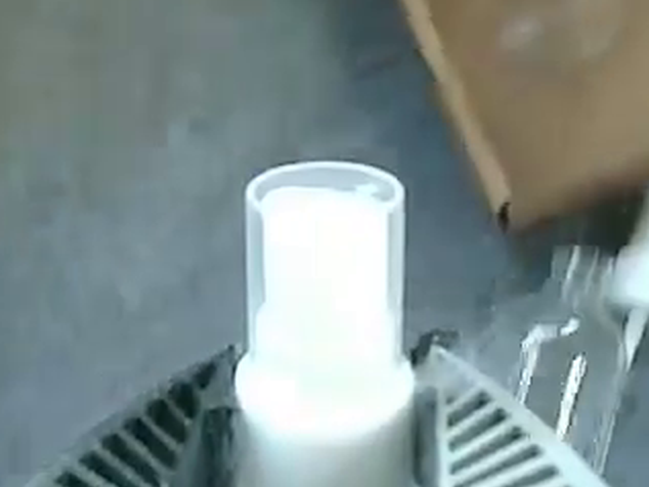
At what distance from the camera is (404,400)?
0.11 m

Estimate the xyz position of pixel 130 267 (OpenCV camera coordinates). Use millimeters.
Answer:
(-73, 9, 341)

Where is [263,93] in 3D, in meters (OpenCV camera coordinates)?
(-0.023, -0.056, 0.342)

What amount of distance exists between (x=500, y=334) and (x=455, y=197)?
49mm

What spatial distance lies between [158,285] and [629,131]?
0.17m

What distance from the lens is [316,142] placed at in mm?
335

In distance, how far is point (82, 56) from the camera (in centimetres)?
36.1

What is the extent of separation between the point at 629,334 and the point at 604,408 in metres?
0.03

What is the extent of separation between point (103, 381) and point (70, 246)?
0.05 meters

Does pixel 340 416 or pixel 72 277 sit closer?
pixel 340 416

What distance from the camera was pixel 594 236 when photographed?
31.0 centimetres

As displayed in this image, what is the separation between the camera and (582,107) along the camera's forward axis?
0.32m

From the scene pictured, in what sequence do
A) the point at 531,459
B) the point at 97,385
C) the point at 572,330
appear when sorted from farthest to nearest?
the point at 97,385
the point at 572,330
the point at 531,459

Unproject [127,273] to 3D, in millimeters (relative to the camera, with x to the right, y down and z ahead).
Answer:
(-73, 11, 341)

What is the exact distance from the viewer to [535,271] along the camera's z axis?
31.2 centimetres

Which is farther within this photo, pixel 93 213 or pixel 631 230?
pixel 93 213

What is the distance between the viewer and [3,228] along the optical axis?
0.35 meters

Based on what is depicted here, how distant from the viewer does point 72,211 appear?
1.149 feet

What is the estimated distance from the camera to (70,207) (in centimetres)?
35.1

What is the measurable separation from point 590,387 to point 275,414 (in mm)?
213

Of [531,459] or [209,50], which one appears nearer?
[531,459]

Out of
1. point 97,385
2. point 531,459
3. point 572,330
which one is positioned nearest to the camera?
point 531,459

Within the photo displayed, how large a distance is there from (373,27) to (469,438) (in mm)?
252
